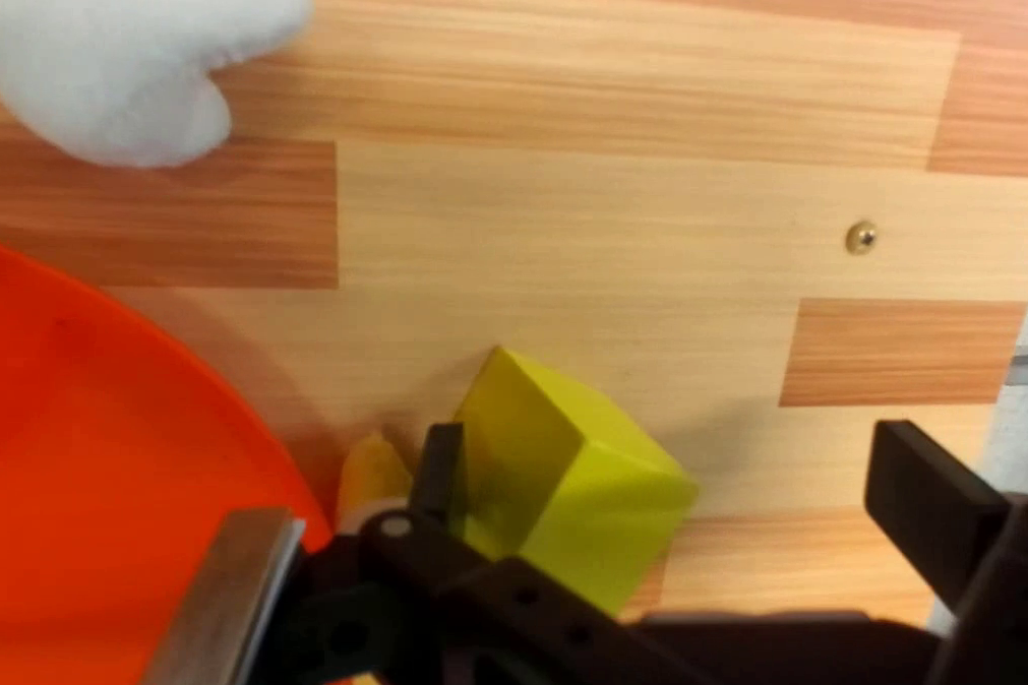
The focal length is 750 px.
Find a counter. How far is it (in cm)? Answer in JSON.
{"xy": [563, 223], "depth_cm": 16.7}
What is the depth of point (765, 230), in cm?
17.7
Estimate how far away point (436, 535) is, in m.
0.110
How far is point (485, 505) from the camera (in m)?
0.151
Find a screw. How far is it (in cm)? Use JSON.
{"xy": [859, 238], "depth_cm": 18.2}
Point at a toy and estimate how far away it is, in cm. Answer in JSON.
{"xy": [595, 487], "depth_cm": 13.9}
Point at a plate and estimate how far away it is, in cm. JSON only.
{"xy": [66, 426], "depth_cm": 16.1}
